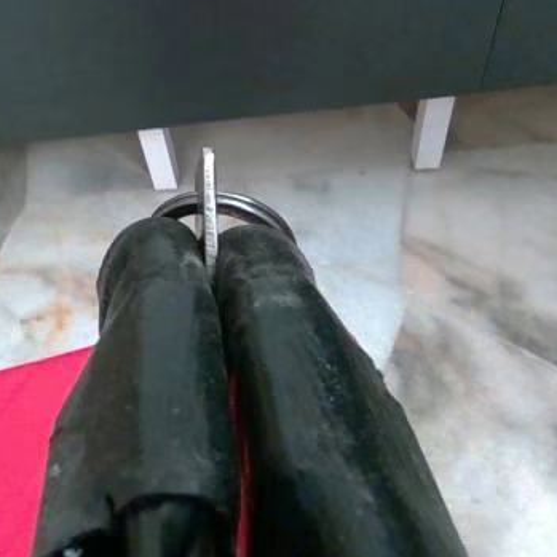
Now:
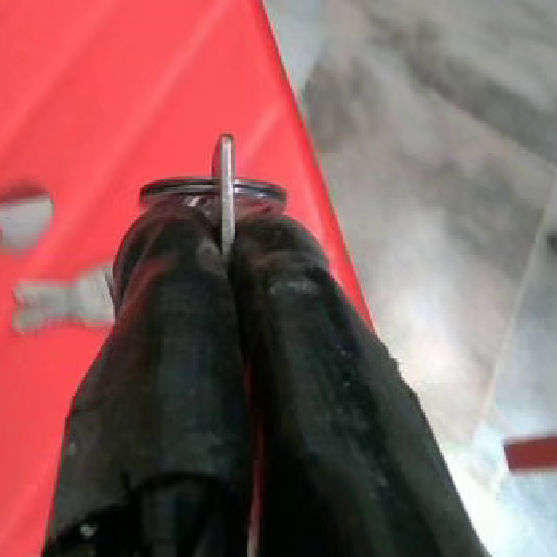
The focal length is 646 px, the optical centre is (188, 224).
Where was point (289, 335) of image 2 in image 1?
on the gripper
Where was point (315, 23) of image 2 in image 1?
[395, 286]
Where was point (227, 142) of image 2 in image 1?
moved
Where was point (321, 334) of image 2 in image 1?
on the gripper
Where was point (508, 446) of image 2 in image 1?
out of view
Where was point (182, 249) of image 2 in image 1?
on the gripper
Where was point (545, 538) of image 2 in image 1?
out of view
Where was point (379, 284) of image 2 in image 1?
out of view
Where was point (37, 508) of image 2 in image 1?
out of view
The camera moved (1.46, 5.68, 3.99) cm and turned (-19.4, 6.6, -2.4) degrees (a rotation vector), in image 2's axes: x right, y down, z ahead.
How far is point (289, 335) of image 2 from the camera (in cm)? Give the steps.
Same point in image 1: it moves with the camera, so can't triangulate
Depth by eye ≈ 6.1 cm
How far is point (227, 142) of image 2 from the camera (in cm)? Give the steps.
Same point in image 1: it moved, so can't triangulate
Depth by eye ≈ 10.1 cm
